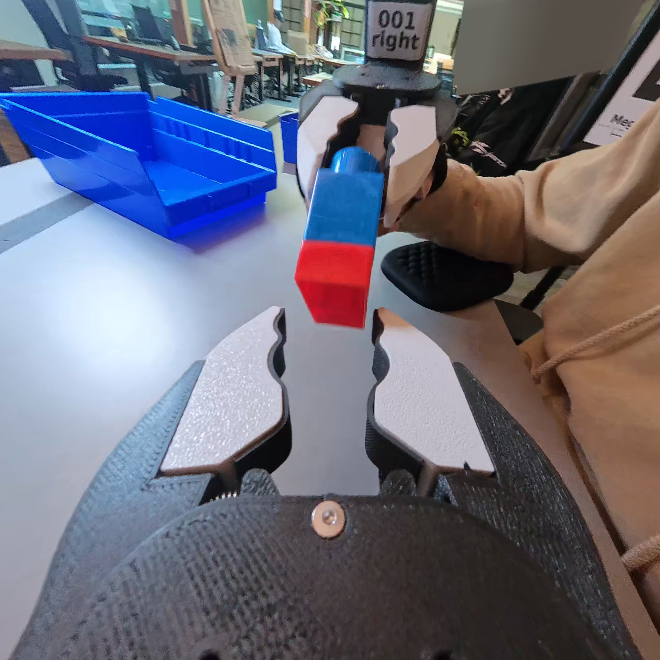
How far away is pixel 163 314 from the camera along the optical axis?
0.27 meters

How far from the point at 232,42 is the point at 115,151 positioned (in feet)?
2.93

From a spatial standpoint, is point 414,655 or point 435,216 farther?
point 435,216

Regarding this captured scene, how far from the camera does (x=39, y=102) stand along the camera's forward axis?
385 mm

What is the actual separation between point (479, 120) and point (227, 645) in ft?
3.68

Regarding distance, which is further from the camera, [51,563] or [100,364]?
[100,364]

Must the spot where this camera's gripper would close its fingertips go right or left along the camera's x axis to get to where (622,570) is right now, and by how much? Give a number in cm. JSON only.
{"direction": "right", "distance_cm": 17.8}

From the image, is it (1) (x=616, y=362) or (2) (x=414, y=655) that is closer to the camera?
(2) (x=414, y=655)

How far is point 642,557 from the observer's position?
16.3 centimetres

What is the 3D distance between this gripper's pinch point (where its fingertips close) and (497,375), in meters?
0.21

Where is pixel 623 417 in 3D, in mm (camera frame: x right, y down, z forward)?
(198, 59, 187)

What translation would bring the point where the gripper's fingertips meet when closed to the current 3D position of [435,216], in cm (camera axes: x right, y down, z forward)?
(12.4, -12.4, 18.0)

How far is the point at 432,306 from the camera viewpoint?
1.065 ft

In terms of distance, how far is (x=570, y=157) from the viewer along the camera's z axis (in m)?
0.31

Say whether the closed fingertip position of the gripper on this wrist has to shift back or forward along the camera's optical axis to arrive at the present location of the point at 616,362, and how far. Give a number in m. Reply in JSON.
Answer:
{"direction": "forward", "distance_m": 0.058}

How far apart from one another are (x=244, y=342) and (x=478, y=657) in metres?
0.09

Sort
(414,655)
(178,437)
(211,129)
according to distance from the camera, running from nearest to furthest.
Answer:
(414,655)
(178,437)
(211,129)

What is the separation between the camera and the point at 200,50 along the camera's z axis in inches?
106.25

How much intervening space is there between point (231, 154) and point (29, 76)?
6.065ft

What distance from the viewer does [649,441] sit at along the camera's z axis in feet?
0.56

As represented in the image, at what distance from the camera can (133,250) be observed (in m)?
0.33

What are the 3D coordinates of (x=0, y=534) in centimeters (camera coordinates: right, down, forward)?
(-17.1, 10.6, 14.4)

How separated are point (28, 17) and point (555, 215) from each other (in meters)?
6.42

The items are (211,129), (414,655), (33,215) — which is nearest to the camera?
(414,655)

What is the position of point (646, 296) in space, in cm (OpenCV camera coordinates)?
(22.9, -2.4, 20.0)

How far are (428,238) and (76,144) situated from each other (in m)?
0.44

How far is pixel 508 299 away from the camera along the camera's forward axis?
1.56 meters
